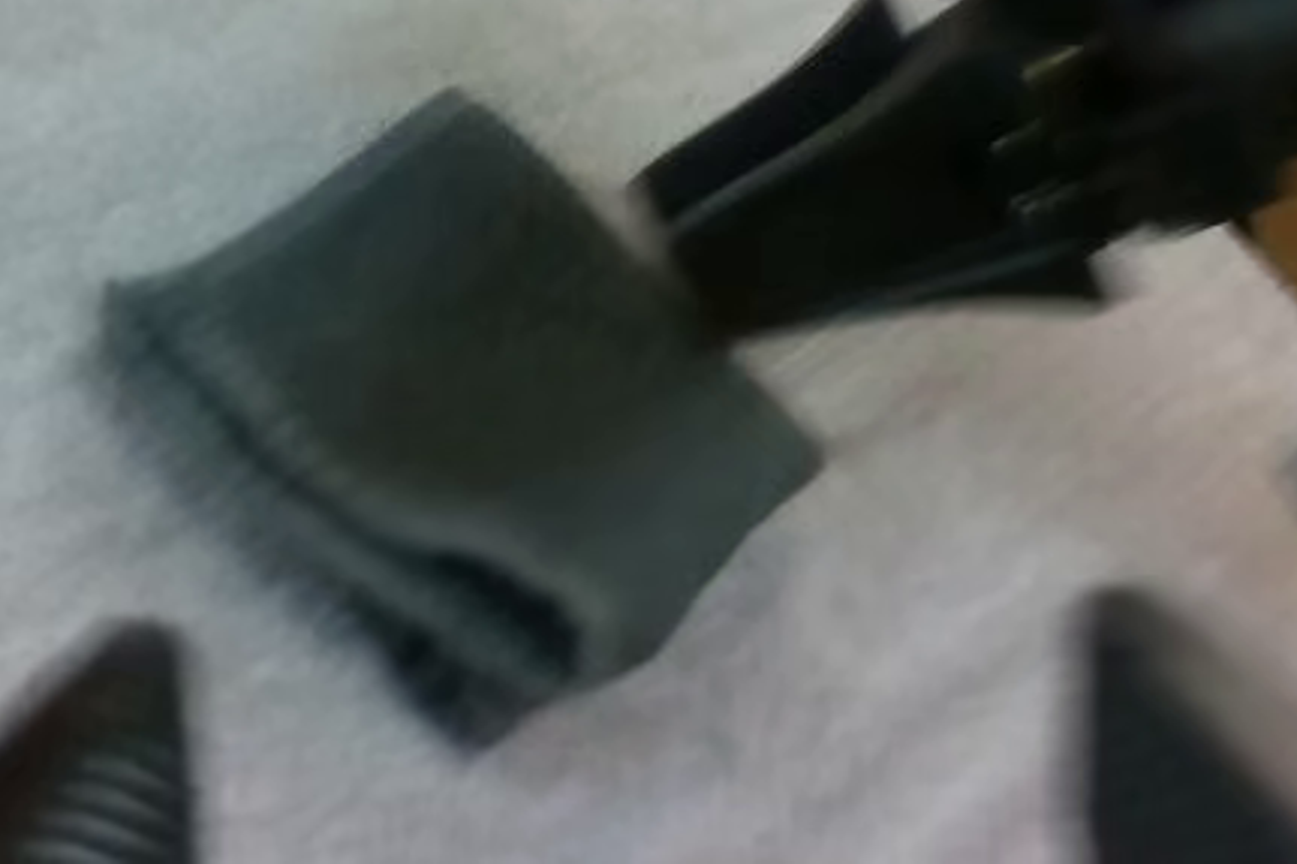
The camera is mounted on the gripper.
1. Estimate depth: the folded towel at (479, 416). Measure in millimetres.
The depth is 441 mm.
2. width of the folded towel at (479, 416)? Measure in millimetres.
Somewhere near 139 mm.
